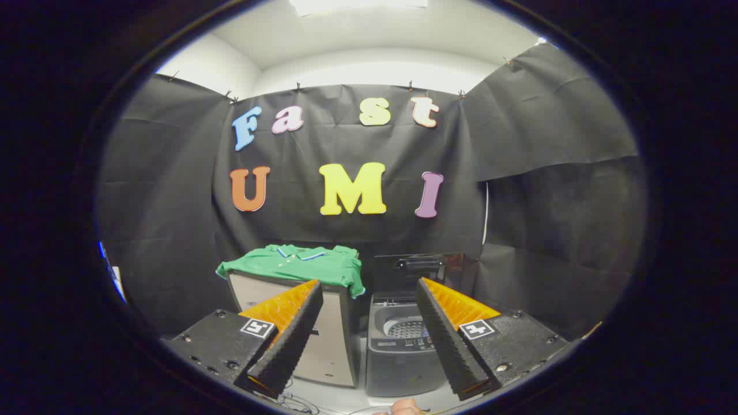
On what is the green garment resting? On top of a pale, box-like cabinet
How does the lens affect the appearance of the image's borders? The wide-angle lens leaves a dark, rounded border around the scene.
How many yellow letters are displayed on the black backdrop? Two yellow letters
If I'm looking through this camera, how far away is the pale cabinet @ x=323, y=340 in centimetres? 36.2 centimetres
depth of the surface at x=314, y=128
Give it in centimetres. 93.5 centimetres
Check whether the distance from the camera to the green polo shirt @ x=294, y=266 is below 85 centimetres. yes
